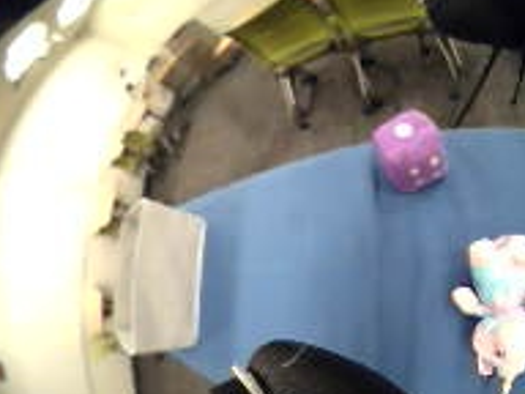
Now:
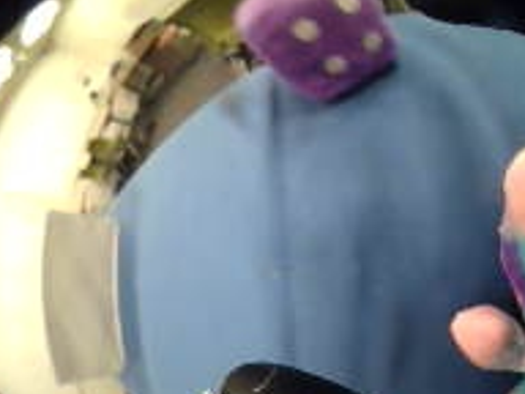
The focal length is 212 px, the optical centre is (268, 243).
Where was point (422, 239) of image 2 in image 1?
[437, 260]
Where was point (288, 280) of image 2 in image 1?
[374, 274]
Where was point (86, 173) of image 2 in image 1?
[118, 162]
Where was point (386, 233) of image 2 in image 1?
[422, 256]
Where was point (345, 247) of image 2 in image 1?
[404, 260]
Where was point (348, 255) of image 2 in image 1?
[405, 264]
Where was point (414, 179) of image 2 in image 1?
[437, 234]
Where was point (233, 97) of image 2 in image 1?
[337, 158]
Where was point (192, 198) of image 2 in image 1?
[305, 220]
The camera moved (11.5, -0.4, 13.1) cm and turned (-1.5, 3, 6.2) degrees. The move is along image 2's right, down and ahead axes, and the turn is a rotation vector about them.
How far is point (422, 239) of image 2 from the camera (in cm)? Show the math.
In image 1: (437, 260)
Lens distortion: too large to triangulate
Depth by eye ≈ 9.3 cm
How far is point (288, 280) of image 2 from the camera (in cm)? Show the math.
In image 1: (374, 274)
Lens distortion: too large to triangulate
Depth by eye ≈ 13.7 cm
